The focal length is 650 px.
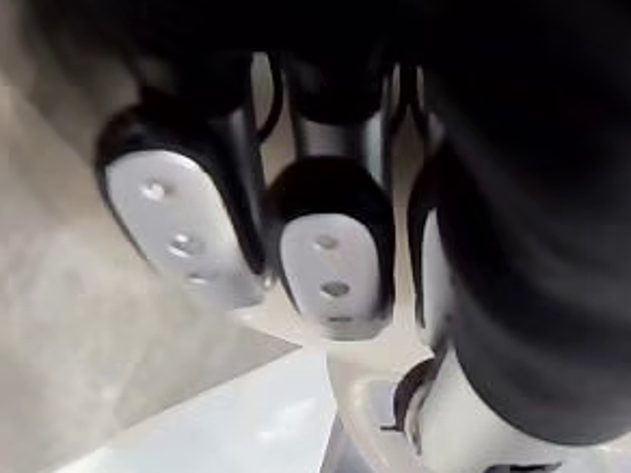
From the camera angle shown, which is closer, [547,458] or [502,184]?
[502,184]

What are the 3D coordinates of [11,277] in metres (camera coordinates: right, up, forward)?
(-0.075, -0.012, 0.185)

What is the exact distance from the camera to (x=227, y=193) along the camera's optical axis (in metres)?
0.103

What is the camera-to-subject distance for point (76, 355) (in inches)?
8.50

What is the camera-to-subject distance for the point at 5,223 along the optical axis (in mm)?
170

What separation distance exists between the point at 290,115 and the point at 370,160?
1.6 cm

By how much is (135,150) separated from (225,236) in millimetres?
19

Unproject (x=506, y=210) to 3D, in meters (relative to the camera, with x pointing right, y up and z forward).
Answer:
(0.018, 0.003, 0.060)

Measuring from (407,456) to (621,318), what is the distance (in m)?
0.110

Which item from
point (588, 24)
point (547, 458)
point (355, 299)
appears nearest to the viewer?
point (588, 24)

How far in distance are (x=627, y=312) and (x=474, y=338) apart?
0.81 inches

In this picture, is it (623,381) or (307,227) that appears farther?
(307,227)

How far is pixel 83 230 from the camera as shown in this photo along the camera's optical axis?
0.619 feet

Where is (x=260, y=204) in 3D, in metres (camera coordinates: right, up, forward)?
(-0.008, 0.005, 0.111)

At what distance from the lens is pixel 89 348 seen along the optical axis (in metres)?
0.218

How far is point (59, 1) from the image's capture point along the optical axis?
13.4 cm

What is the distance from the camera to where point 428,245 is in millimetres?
84

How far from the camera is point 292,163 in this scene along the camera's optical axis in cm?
11.1

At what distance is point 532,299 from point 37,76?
0.116 meters

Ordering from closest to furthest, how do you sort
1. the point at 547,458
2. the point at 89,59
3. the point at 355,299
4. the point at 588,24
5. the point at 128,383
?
1. the point at 588,24
2. the point at 547,458
3. the point at 355,299
4. the point at 89,59
5. the point at 128,383

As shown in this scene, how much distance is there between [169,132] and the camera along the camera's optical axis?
0.095 metres

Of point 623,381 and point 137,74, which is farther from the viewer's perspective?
point 137,74

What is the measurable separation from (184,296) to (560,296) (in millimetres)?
192
